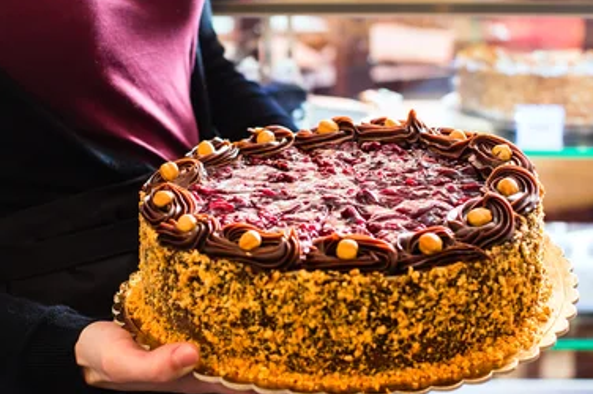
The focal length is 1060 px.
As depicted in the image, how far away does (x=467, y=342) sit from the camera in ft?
4.48

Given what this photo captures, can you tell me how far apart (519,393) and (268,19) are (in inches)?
47.3

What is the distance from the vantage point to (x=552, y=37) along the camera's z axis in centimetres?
261

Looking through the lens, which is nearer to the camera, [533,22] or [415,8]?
[415,8]

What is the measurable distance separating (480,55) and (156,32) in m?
1.12

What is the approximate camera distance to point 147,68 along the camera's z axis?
61.0 inches

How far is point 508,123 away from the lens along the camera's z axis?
7.97 ft

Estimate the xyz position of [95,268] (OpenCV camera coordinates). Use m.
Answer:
(-0.29, 0.10, 1.55)

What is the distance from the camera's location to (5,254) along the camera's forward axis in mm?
1480

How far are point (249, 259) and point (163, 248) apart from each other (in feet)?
0.45

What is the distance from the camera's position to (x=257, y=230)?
133cm

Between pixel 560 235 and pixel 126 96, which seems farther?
pixel 560 235

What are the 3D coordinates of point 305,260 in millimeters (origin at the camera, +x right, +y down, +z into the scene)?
(11, 78, 1288)

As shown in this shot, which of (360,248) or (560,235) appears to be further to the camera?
(560,235)

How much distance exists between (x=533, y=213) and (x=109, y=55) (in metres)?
0.62

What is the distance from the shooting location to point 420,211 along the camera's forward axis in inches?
55.3

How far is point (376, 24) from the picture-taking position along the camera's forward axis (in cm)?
261

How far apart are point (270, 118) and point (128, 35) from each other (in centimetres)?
38

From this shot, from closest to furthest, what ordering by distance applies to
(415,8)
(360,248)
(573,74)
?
1. (360,248)
2. (415,8)
3. (573,74)

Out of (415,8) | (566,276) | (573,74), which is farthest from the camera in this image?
(573,74)

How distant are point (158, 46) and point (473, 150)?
0.50m

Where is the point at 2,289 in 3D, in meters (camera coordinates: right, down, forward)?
(-0.42, 0.13, 1.51)

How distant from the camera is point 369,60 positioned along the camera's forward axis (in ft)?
8.58
